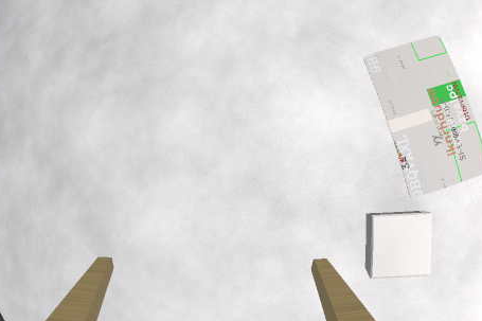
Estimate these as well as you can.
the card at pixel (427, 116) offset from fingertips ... Right by 12.0 centimeters / up by 5.1 centimeters / forward by 5.3 centimeters.
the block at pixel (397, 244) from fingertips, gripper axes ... Right by 8.4 centimeters / up by 0.4 centimeters / forward by 0.4 centimeters.
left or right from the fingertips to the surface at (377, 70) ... Right.
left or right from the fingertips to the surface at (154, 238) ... Left.
